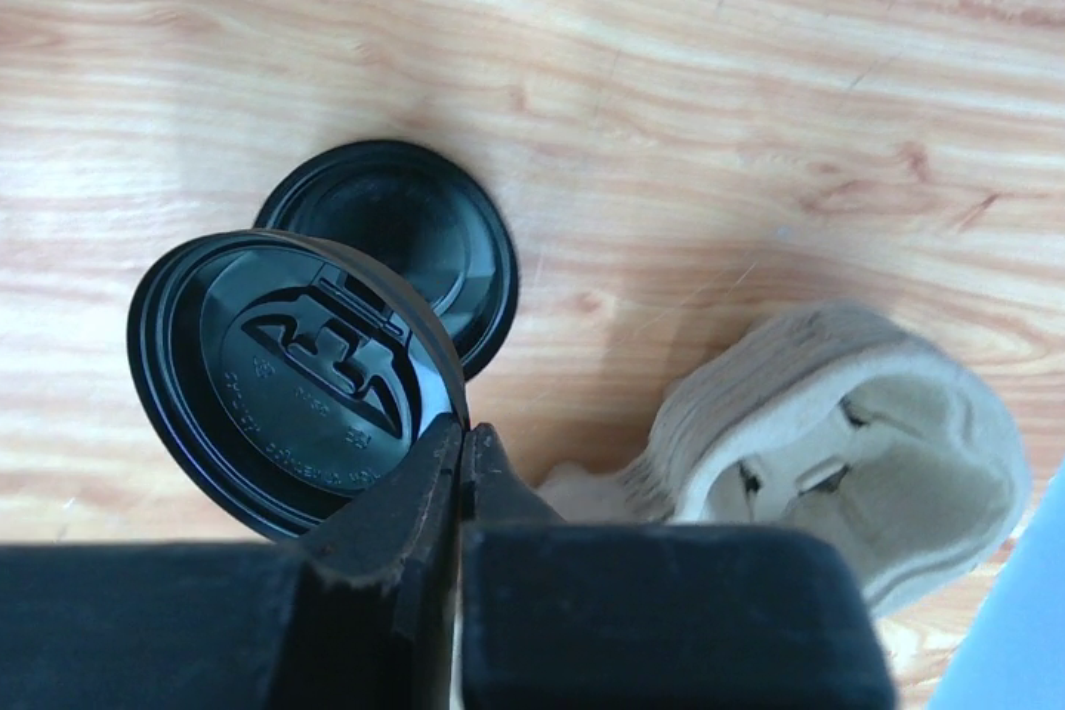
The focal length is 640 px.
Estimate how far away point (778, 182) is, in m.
0.248
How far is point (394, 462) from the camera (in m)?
0.163
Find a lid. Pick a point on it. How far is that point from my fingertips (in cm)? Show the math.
Where the fingertips would meet: at (463, 428), depth ≈ 14.9 cm
Lid: at (379, 195), depth ≈ 22.6 cm
Forward = object depth - fingertip depth = 22.6 - 14.9 = 7.7 cm
Right of the fingertips ≈ -3.3 cm
Down from the fingertips ≈ -7.3 cm
Straight-line distance = √(forward² + right² + down²) = √(7.7² + (-3.3)² + (-7.3)²) = 11.1 cm
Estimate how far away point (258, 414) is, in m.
0.169
